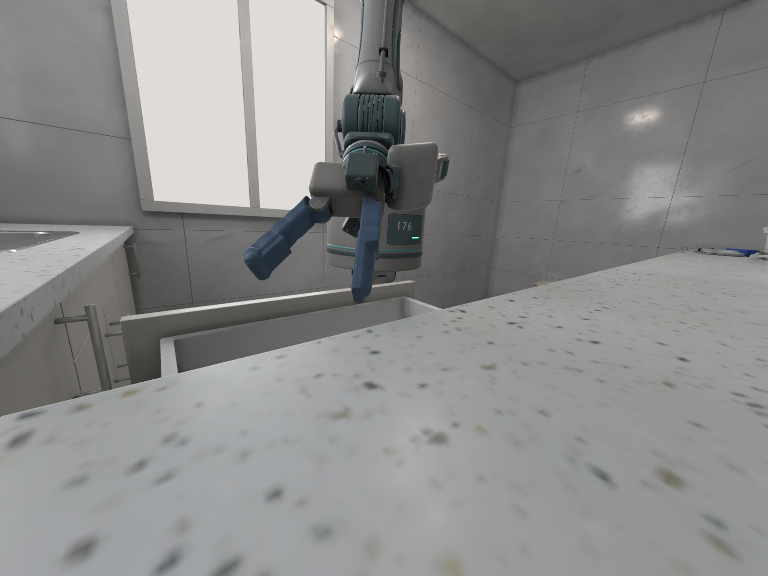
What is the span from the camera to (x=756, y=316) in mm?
277

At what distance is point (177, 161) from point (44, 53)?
0.498 m

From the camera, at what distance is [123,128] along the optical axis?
1.222 metres

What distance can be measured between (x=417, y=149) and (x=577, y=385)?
0.825 feet

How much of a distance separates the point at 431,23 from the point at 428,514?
2973 mm

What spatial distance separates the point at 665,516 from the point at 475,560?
0.057 metres

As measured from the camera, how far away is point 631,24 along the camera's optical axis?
81.69 inches

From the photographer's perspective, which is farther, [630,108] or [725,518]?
[630,108]

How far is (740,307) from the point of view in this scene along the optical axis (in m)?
0.311

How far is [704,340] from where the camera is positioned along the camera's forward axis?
0.671 ft

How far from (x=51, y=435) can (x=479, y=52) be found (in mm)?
3405

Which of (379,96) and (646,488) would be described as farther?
(379,96)

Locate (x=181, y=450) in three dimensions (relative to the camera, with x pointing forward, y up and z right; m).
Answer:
(0.087, -0.052, -0.065)

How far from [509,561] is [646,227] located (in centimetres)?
319.4

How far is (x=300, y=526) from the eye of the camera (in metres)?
0.067

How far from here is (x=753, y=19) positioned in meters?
1.810

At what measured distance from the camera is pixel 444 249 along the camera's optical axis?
280.1cm

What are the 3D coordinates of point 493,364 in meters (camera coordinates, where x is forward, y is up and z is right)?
(0.152, -0.043, 0.061)

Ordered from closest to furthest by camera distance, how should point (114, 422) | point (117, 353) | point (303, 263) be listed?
1. point (114, 422)
2. point (117, 353)
3. point (303, 263)

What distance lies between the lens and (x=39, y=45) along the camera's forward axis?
3.414 ft

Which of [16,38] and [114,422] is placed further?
[16,38]

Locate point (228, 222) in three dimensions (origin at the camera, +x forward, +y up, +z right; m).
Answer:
(1.552, 0.372, -0.883)

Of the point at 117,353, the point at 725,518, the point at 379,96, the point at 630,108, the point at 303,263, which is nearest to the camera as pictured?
the point at 725,518
